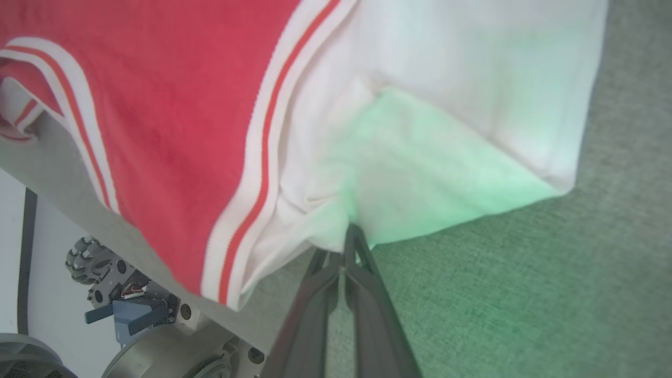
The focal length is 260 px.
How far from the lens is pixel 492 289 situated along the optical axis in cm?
8.5

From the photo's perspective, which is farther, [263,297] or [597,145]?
[263,297]

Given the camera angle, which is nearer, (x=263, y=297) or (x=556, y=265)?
(x=556, y=265)

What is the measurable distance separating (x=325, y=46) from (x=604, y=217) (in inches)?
3.85

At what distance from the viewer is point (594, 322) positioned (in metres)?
0.076

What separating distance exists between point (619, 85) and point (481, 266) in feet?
0.211

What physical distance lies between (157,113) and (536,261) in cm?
15.6

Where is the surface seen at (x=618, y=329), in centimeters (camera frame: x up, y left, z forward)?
(-4.4, -8.8, 7.4)

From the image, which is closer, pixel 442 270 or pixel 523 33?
pixel 523 33

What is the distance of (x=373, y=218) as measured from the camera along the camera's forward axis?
84 millimetres

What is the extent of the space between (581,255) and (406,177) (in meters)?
0.058

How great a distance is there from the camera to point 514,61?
0.064 meters

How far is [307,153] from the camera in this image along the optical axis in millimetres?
92

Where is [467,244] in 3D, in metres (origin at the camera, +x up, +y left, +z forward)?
(-0.019, -0.045, 0.086)

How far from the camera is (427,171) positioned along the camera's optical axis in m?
0.073

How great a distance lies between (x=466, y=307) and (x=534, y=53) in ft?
0.262

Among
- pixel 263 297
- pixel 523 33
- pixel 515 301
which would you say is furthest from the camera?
pixel 263 297

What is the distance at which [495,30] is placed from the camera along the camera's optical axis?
6.3cm

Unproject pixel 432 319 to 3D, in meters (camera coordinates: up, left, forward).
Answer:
(-0.048, -0.036, 0.094)

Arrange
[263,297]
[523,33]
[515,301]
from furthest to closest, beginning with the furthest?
[263,297] → [515,301] → [523,33]

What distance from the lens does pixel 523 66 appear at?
0.208 feet

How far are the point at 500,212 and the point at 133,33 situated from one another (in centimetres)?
16.3

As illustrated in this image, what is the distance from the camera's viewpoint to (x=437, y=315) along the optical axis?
9.3 cm
